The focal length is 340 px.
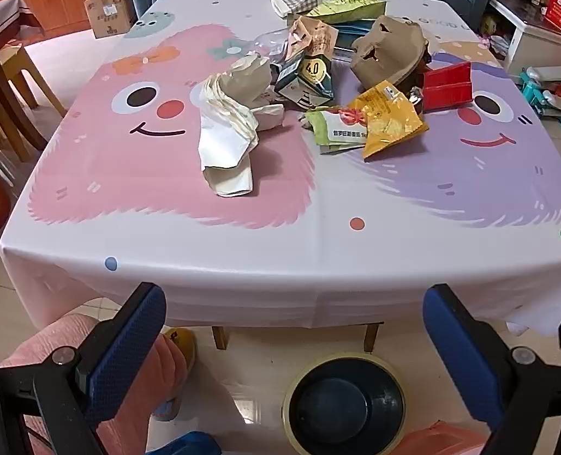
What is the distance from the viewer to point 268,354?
861mm

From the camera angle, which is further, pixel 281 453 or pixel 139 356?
pixel 281 453

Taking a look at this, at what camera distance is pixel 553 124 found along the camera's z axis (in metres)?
1.366

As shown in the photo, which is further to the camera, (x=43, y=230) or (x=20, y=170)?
(x=20, y=170)

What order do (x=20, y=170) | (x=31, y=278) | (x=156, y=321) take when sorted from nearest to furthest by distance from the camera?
(x=156, y=321) < (x=31, y=278) < (x=20, y=170)

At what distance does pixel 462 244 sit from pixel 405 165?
0.098m

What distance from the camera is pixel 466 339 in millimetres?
80

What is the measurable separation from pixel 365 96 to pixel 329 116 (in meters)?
0.055

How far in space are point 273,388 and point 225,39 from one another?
79.9 centimetres

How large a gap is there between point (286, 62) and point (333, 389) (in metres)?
0.772

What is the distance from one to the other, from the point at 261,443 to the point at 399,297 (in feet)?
2.279

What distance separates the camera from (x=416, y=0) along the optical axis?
0.568m

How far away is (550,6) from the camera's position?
1.170 meters

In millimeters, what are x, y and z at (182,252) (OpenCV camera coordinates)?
(-81, 21, 271)

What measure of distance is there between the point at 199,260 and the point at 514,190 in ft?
1.053

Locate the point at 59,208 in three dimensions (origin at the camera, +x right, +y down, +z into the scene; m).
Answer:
(-0.229, -0.013, 0.295)

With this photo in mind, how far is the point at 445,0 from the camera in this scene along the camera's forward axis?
53.10 inches

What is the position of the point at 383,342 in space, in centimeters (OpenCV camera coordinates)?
(28.1, 32.8, 87.1)

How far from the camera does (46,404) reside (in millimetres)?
54

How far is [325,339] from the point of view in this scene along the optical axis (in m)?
0.879

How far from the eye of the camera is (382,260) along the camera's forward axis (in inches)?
10.34

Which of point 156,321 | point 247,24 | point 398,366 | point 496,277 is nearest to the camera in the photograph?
point 156,321

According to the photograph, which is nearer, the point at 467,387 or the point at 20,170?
the point at 467,387
